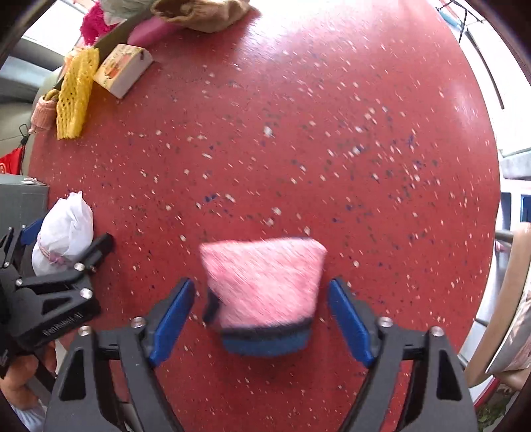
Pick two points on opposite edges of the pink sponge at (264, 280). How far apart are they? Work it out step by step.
True span ≈ 4.2 cm
Endpoints: (262, 240), (267, 326)
Span in pixels = √((267 - 262)² + (326 - 240)²) = 86 px
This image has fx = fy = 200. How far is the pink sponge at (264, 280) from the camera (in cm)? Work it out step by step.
Depth = focal length · true span / span in pixels = 200 · 4.2 / 86 = 9.8 cm
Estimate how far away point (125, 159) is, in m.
0.141
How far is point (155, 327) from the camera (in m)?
0.069
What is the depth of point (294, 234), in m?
0.122
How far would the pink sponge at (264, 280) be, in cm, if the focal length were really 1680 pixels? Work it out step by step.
Depth = focal length · true span / span in pixels = 1680 · 4.2 / 86 = 82.0 cm
